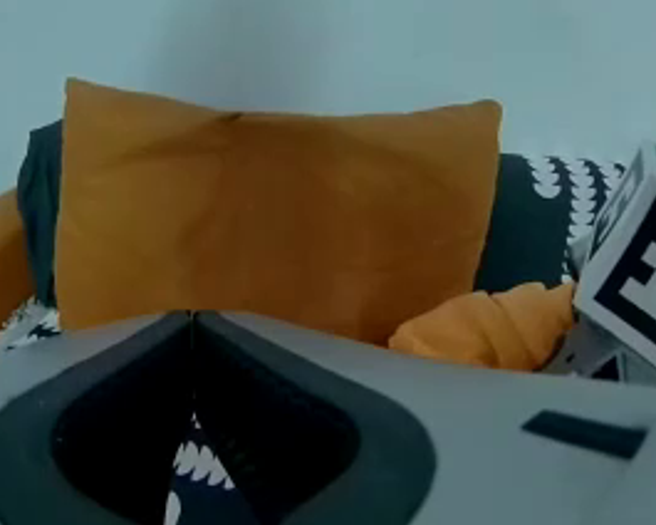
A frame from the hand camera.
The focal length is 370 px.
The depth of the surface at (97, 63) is 17.7 in.
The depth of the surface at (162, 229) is 14.8 in.
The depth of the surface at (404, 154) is 15.4 in.
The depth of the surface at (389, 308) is 16.5 in.
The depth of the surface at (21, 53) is 16.2 in.
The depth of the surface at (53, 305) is 19.9 in.
